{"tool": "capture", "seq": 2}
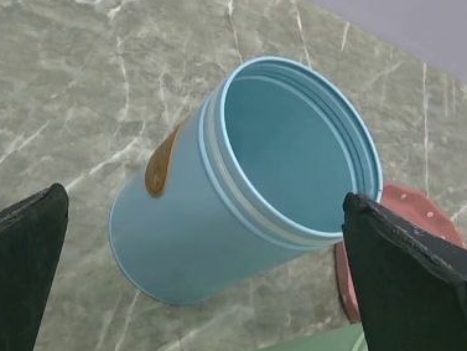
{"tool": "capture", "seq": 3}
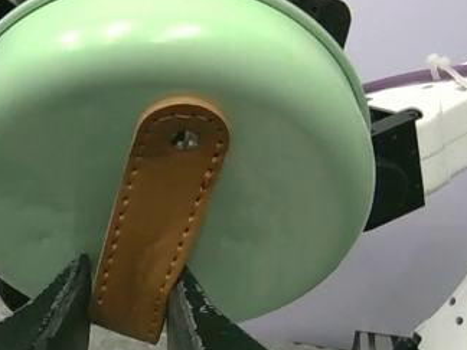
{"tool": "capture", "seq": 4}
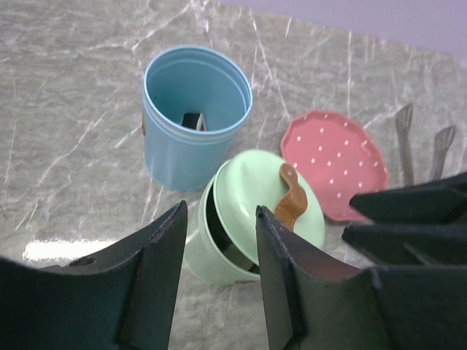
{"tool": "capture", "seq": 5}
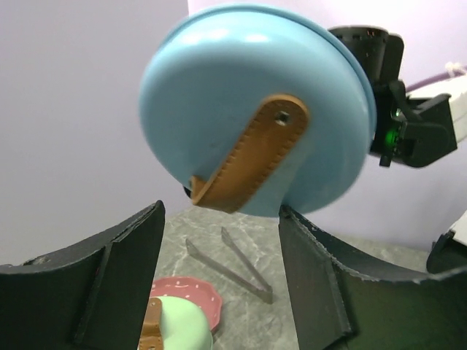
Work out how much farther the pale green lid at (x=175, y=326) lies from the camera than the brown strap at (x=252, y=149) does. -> 152 mm
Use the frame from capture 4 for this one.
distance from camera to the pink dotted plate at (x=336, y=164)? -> 475 mm
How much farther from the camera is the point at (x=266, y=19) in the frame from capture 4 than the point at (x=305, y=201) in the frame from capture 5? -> 440 mm
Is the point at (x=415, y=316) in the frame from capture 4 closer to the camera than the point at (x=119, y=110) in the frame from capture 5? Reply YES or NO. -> YES
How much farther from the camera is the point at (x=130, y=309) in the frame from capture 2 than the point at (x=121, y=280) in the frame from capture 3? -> 199 mm
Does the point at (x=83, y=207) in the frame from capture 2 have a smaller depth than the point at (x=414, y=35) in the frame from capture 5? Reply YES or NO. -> YES
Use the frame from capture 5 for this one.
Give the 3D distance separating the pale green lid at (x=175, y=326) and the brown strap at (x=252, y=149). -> 223 mm
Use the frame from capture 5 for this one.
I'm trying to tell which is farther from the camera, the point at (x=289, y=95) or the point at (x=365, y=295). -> the point at (x=289, y=95)
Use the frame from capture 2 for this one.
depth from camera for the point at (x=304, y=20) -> 580 mm
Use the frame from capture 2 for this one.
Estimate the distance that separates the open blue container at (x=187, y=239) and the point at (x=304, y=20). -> 397 mm
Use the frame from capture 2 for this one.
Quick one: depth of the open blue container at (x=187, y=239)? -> 271 mm
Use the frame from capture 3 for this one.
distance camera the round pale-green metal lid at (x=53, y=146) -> 117 mm
